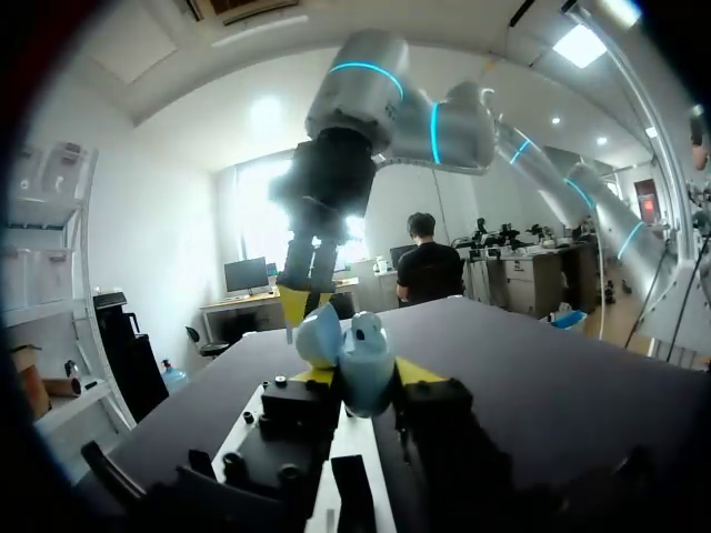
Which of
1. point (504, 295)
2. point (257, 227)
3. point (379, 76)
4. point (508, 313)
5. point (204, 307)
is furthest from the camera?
point (257, 227)

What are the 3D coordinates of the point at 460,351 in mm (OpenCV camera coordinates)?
(147, 124, 327)

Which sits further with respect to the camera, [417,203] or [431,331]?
[417,203]

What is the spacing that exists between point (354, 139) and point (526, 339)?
36.5 cm

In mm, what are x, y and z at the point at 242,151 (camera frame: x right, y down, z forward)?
(-1471, -1435, 2244)

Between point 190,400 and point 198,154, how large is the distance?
281.2 centimetres

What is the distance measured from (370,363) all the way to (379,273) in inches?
86.62

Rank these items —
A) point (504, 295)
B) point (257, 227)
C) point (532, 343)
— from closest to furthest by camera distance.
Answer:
1. point (532, 343)
2. point (504, 295)
3. point (257, 227)

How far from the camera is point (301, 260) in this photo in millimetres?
187

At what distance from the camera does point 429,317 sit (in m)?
0.547

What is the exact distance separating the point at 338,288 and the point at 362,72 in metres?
1.845

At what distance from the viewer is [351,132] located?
0.617 ft

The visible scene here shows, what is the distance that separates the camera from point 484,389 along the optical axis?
0.215m

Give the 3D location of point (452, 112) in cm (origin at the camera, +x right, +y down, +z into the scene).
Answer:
(11.3, -20.6, 23.7)

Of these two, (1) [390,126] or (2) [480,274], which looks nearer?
(1) [390,126]

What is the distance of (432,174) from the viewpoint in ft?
8.809

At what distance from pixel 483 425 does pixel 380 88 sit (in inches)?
13.17

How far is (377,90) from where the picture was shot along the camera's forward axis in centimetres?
17.6

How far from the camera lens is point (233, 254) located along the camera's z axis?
2607 millimetres

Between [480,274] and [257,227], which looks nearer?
[480,274]

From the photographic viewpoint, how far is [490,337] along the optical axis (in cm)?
34.8

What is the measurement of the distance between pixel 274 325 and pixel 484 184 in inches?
122.84

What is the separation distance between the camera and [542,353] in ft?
0.781
